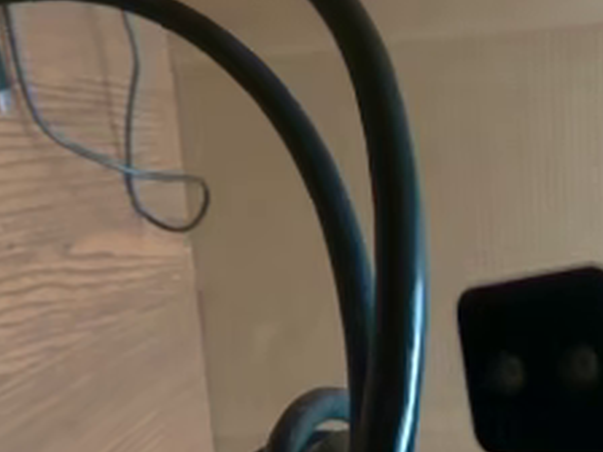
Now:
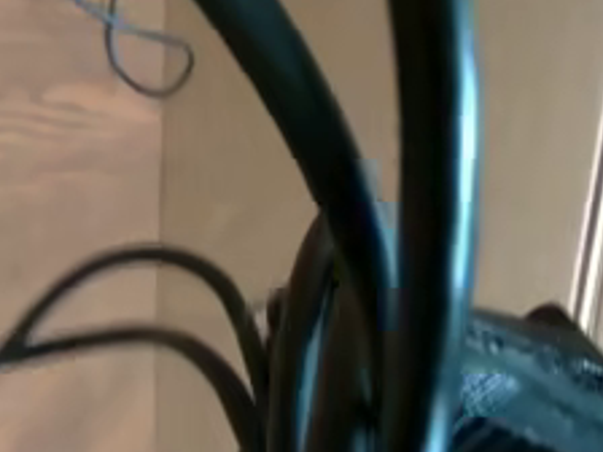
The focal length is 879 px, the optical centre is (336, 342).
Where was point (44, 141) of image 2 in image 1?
[78, 291]
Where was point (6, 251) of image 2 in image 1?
[53, 402]
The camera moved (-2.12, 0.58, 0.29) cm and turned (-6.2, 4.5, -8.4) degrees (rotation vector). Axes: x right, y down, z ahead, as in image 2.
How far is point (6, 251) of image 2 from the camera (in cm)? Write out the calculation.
In image 1: (53, 402)
Lens distortion: small
With the camera's turn undone = (53, 402) rotated by (6.2, -4.5, 8.4) degrees = (-24, 259)
Parallax in x = -24 - 6 = -30 px
Pixels from centre = -24 - 336 = -360 px
Depth = (focal length * move right - pixels from centre * move ahead) / parallax = (879 * (-2.12) - (-360) * 0.29) / (-30) = (-1863.48 - (-104.4)) / (-30) = -1759.08 / (-30) = 58.6 cm
